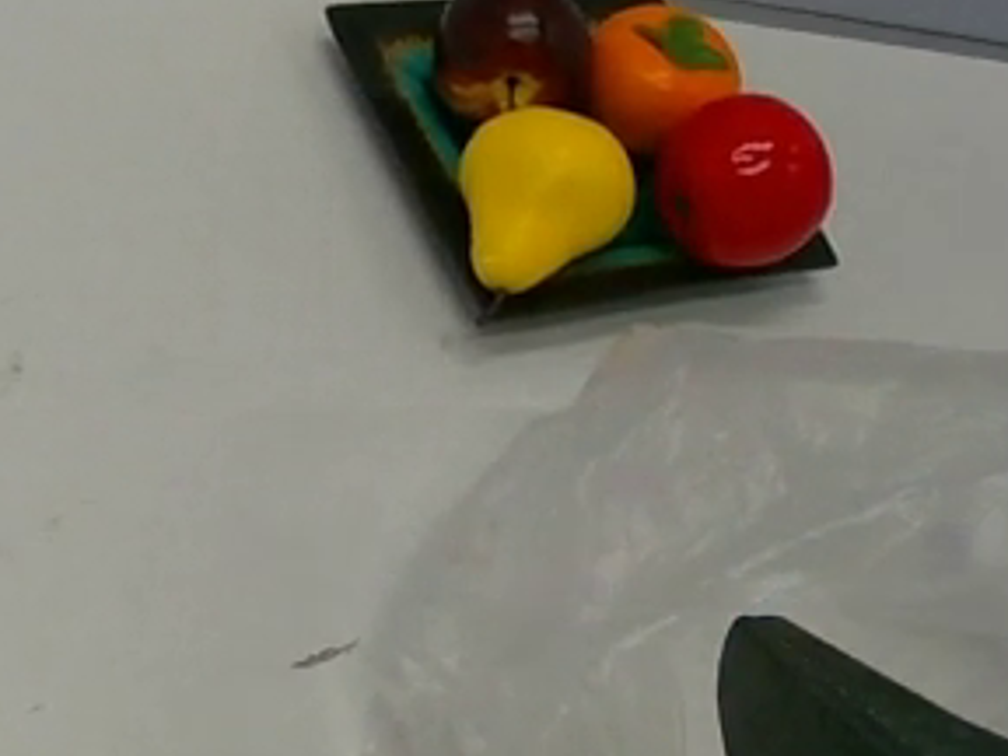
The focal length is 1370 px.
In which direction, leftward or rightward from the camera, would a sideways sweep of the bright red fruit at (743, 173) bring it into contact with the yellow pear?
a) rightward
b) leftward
b
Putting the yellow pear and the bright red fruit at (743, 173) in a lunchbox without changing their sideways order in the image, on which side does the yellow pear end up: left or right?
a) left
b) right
a
